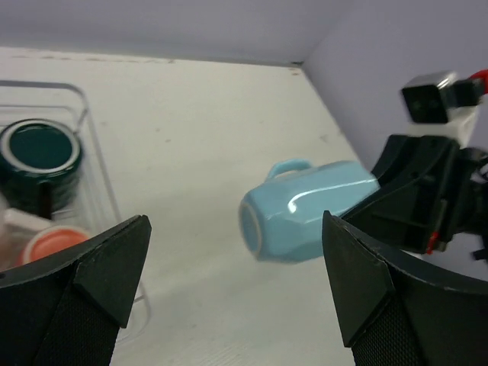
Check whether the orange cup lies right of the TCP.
no

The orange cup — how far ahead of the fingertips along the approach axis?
About 6.0cm.

